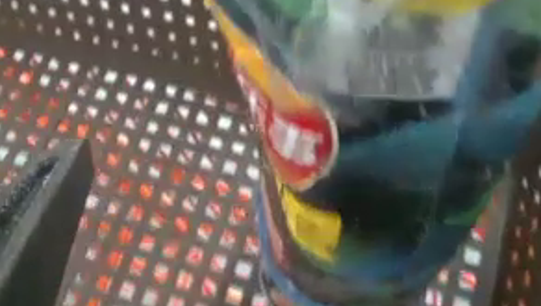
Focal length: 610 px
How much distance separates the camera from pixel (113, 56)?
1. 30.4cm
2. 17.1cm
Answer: 1
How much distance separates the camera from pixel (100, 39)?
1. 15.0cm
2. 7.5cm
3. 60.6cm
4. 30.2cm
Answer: 4
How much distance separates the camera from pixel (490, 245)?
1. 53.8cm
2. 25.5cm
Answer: 2
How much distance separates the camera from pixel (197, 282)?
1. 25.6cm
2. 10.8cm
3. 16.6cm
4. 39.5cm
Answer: 1
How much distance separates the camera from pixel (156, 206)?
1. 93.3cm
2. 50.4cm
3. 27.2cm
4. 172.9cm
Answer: 3
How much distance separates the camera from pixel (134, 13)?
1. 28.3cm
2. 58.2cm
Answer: 1
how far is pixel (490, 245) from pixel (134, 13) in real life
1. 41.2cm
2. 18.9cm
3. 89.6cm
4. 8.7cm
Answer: 2
